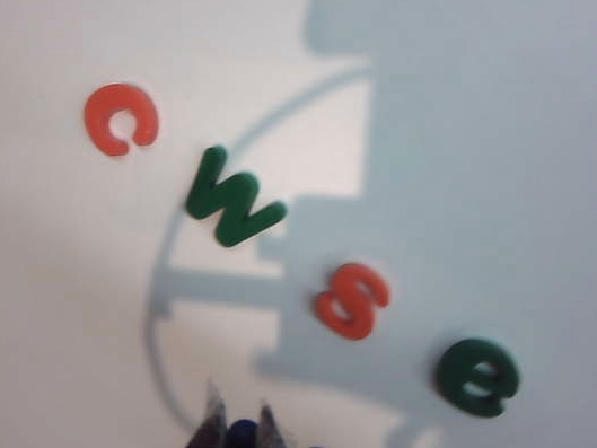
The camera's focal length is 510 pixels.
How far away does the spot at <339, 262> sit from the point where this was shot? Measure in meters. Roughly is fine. 0.17 m
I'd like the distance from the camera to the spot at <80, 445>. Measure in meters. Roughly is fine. 0.21 m
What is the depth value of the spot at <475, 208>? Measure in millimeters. 155 mm
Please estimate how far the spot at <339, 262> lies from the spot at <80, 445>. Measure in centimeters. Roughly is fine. 13 cm
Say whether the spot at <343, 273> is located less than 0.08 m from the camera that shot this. no
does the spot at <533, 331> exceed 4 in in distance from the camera yes
